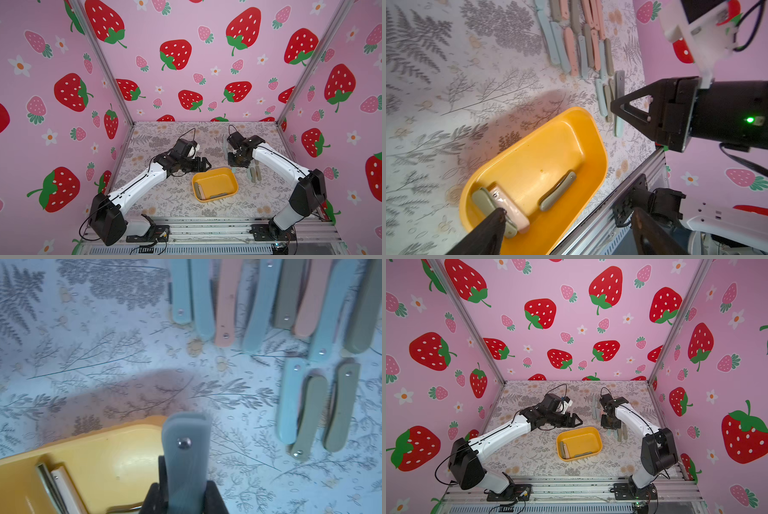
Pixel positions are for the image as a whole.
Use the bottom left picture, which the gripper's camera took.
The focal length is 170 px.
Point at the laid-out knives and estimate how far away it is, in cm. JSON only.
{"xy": [315, 410], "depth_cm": 19.7}
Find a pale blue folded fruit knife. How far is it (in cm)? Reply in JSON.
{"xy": [186, 436], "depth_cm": 7.3}
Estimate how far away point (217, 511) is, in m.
0.07
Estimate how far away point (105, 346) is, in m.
0.21
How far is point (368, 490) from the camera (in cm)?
21.7
